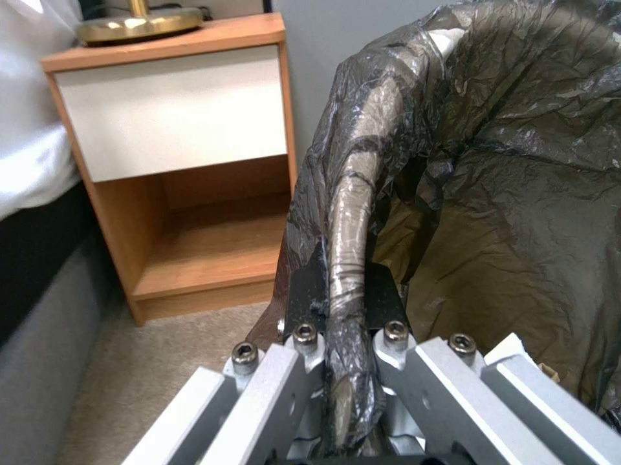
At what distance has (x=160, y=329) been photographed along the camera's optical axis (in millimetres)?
709

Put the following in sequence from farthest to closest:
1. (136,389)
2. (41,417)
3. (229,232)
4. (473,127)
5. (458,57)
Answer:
(229,232), (136,389), (41,417), (473,127), (458,57)

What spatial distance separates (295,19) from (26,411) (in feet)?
2.586

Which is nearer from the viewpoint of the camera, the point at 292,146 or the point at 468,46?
the point at 468,46

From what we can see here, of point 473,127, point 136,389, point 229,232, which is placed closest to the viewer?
point 473,127

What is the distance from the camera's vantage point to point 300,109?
0.877 meters

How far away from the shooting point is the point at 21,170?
0.461 meters

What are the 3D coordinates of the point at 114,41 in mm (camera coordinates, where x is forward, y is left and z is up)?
(562, 350, 264)

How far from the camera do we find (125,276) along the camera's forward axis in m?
0.671

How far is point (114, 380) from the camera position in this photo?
0.627 metres

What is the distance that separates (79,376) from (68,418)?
6.6 cm

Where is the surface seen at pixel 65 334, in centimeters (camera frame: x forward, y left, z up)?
(57.9, 45.1, -13.7)

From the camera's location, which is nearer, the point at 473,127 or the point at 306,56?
the point at 473,127

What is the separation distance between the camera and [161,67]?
20.55 inches

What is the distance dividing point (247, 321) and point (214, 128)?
32.7 cm

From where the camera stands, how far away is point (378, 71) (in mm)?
143

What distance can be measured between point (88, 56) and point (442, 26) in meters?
0.562

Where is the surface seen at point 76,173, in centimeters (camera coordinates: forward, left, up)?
(57.9, 43.1, 8.8)

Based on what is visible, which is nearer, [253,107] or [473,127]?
[473,127]

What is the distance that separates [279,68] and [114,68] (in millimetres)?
271

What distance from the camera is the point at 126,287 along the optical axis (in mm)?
680

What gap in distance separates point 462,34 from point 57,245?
2.176 feet

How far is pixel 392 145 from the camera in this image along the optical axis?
13.6 cm
